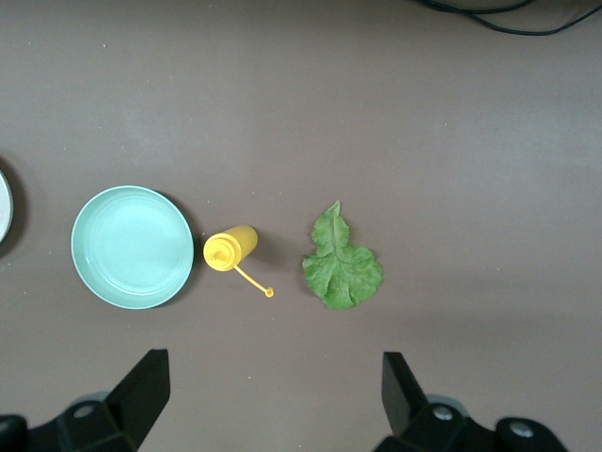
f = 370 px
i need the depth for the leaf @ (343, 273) The depth is 57.9 cm.
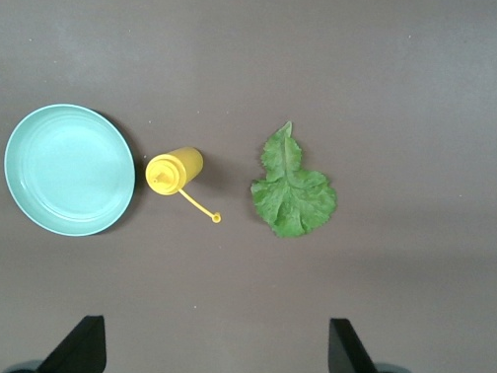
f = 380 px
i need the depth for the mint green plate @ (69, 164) The depth is 58.2 cm.
